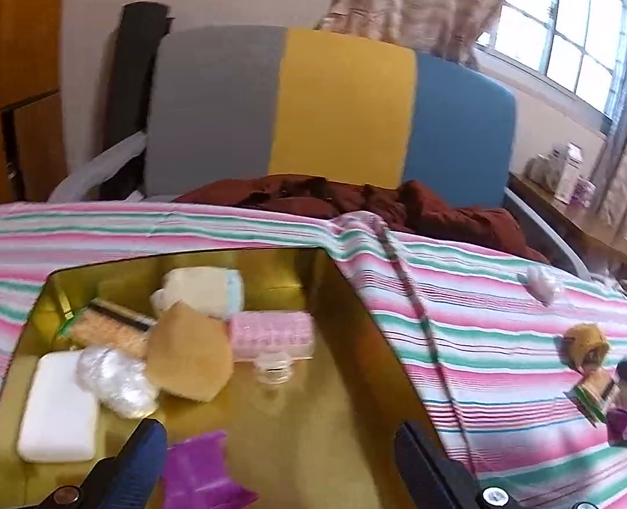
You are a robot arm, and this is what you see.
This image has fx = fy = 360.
<question>Measure the straight-line distance from the surface at (404, 304) to the tray at (346, 291). Round it.</question>
<answer>4 in.</answer>
<question>Give the depth of the surface at (145, 253) relative to the camera. Round it.</question>
<answer>16 in.</answer>
<question>distance from camera to the tray at (346, 291)? Round it.</question>
<answer>12 in.</answer>
<question>Compute the norm of the vector from the surface at (386, 166) to the purple packet at (201, 485). Round it.</question>
<answer>39 in.</answer>
<question>Camera-to-surface at (205, 238) range? Round it.</question>
<answer>17 in.</answer>
<question>depth from camera for the surface at (550, 112)
Round it.</question>
<answer>48 in.</answer>
<question>How far is the purple packet at (201, 485) from me, looking through this camera? Round it.</question>
<answer>6 in.</answer>
